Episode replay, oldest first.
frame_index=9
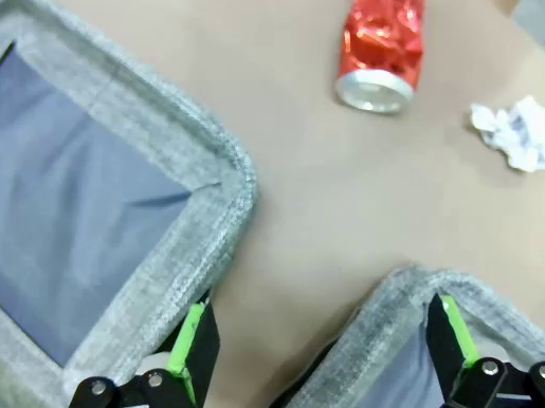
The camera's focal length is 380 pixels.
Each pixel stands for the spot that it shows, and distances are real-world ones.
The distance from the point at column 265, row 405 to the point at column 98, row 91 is 0.243 m.
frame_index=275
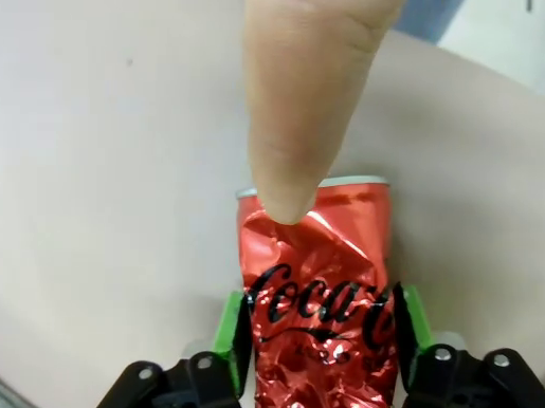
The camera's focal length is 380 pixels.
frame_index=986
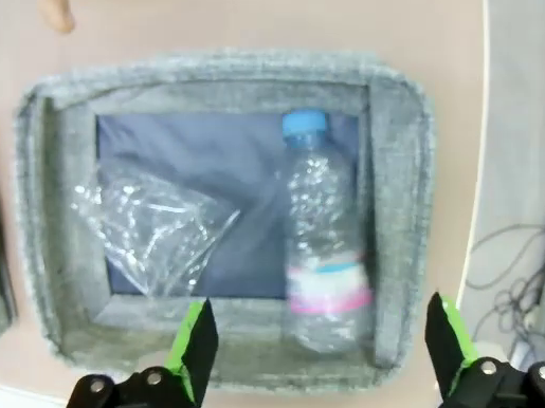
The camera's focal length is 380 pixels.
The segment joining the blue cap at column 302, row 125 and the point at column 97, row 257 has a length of 0.207 m.
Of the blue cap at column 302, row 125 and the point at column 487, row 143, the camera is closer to the blue cap at column 302, row 125.
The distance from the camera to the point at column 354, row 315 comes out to 0.300 m.
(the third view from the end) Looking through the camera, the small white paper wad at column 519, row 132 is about 0.246 m away.
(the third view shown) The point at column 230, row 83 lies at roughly 0.275 m from the camera.
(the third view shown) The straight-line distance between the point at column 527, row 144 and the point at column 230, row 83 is 1.282 m.
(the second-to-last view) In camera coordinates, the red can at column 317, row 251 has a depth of 0.112 m.
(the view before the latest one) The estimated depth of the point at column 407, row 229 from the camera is 0.146 m.
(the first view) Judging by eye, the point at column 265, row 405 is 0.234 m from the camera.
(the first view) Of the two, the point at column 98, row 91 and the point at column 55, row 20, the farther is the point at column 98, row 91.
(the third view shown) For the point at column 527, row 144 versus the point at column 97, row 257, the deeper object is the point at column 527, row 144.
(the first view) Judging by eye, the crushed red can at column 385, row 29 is 0.229 m from the camera.
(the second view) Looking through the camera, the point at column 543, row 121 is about 0.131 m away.
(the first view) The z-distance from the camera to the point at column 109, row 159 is 0.245 m.
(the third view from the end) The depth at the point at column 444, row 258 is 0.254 m.
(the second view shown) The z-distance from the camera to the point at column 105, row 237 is 0.174 m.
